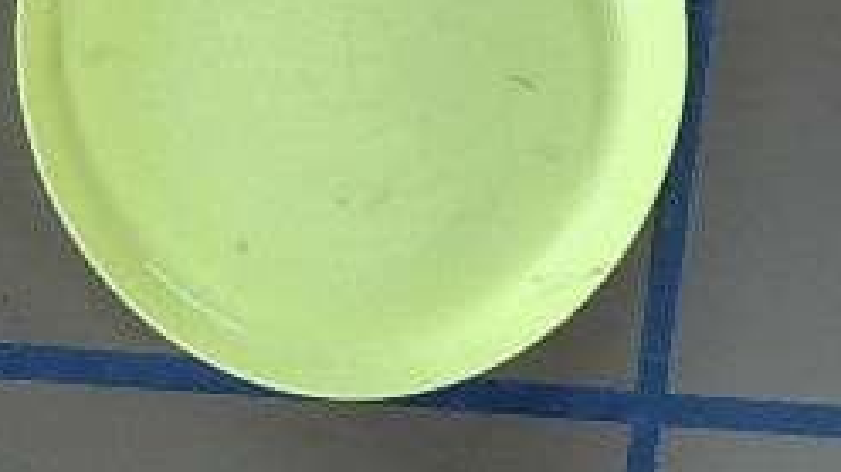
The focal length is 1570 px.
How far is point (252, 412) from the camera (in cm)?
44.2
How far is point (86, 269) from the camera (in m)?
0.42
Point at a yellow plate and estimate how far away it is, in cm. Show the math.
Pixel: (350, 1)
Endpoints: (18, 42), (683, 42)
Apparent span = 683 − 18 = 665 px
Actual span ≈ 18.4 cm
Distance from the camera = focal length × actual span / apparent span = 1570 × 18.4 / 665 = 43.4 cm
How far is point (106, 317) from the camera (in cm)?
42.8
